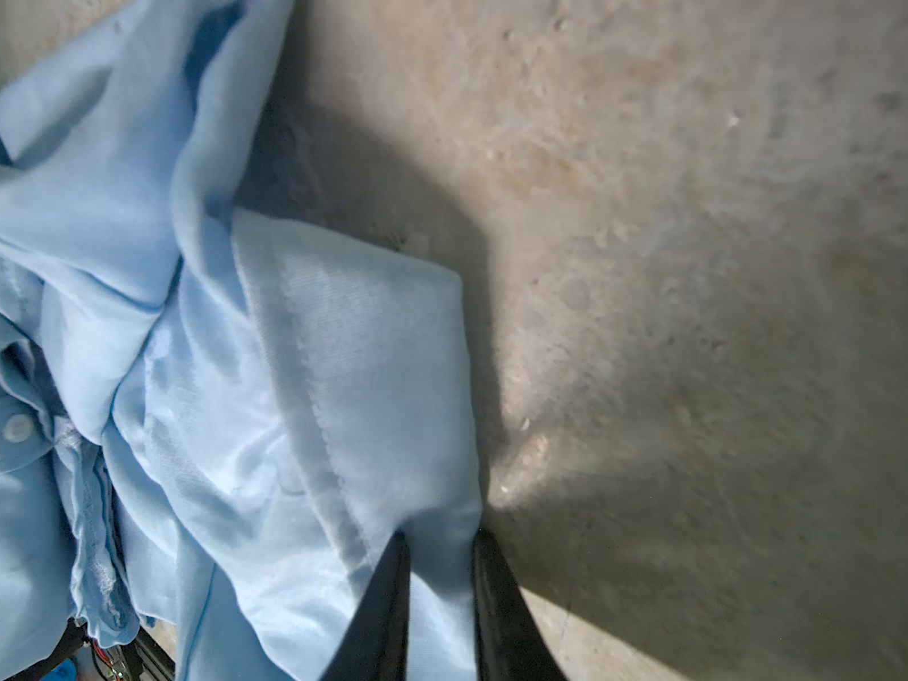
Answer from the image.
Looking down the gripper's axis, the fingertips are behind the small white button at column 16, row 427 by 0.068 meters.
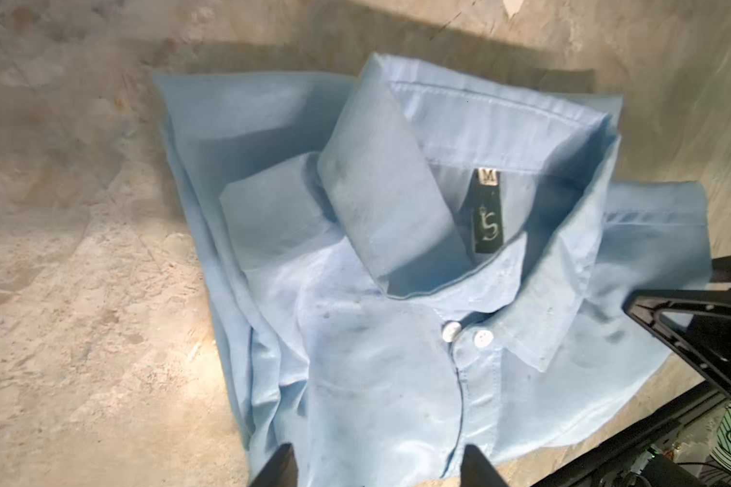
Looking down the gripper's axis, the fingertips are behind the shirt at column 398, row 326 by 0.067 meters.
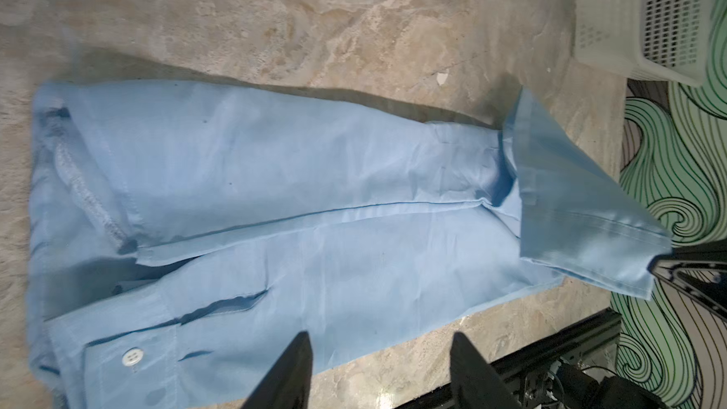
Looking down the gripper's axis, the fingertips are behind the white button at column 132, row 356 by 0.066 meters.
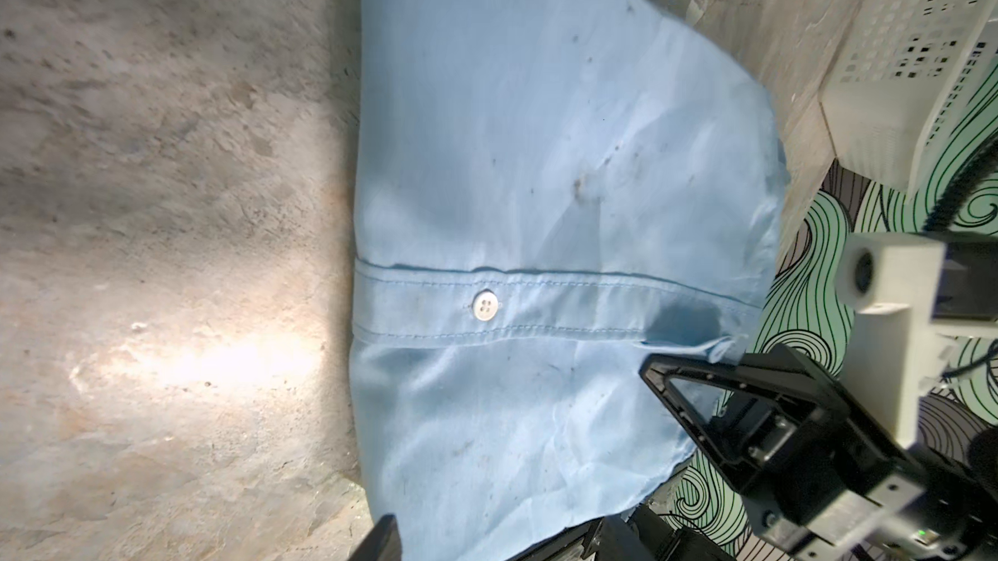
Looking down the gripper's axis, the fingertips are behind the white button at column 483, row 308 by 0.075 meters.
